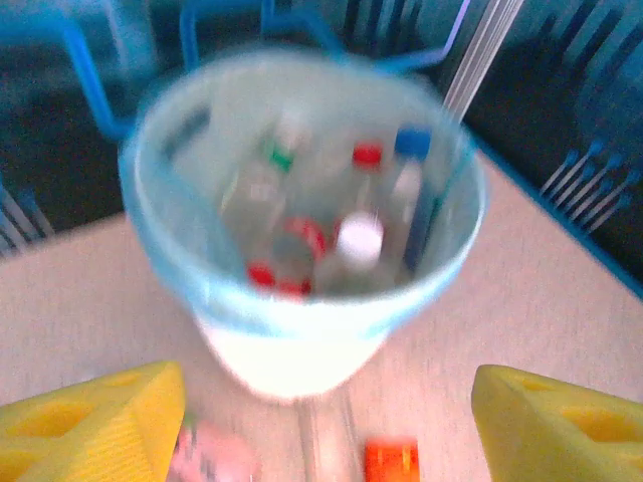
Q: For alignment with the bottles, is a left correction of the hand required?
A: No.
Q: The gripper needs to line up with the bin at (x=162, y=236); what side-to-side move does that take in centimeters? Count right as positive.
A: -10.1
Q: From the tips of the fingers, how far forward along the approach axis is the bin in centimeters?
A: 14.3
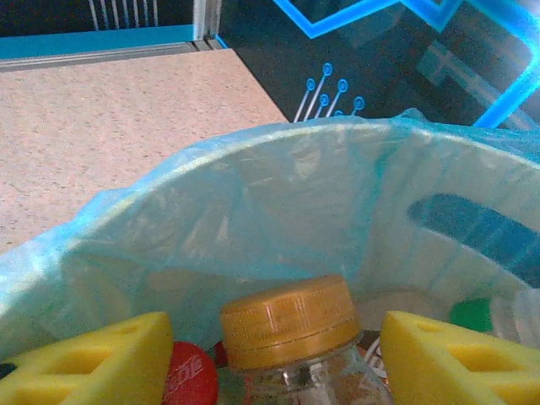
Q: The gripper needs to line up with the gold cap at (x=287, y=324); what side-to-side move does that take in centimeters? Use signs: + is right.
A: 0.3
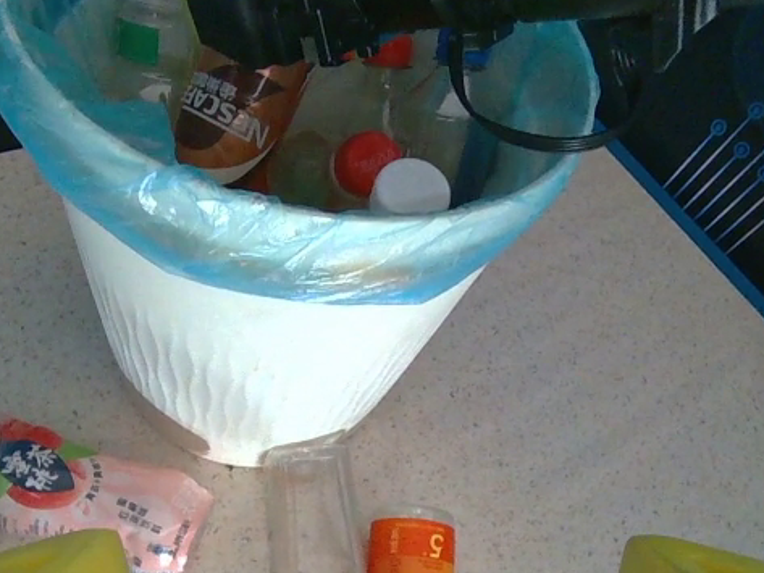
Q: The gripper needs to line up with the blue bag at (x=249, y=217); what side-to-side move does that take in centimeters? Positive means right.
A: -4.1
